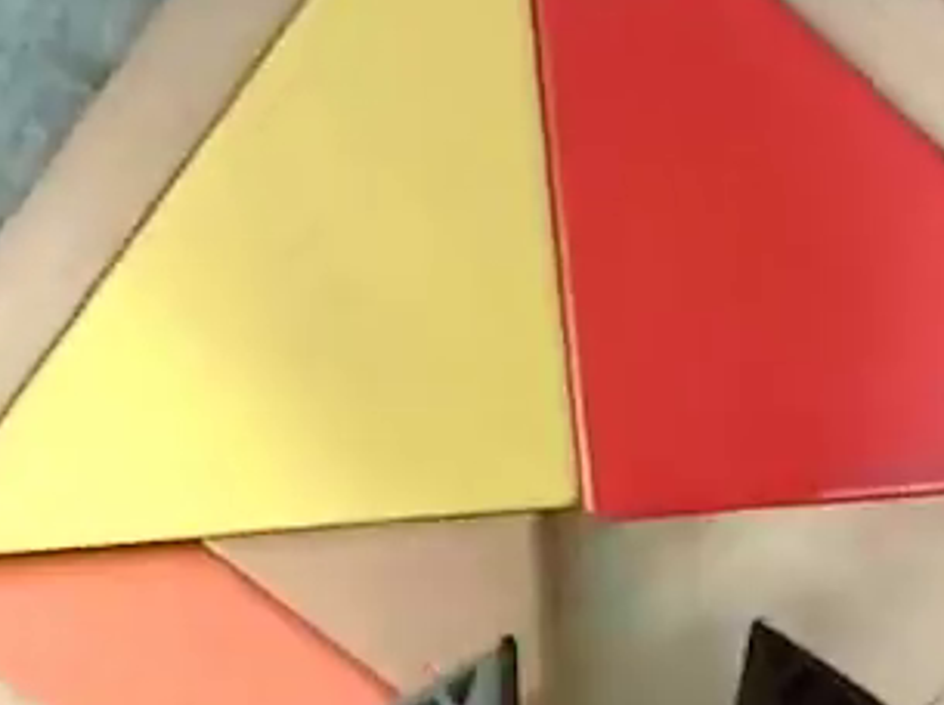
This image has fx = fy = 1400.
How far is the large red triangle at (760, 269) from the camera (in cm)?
13.2
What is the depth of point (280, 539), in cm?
14.3
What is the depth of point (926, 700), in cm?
15.4
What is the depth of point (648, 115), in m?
0.13
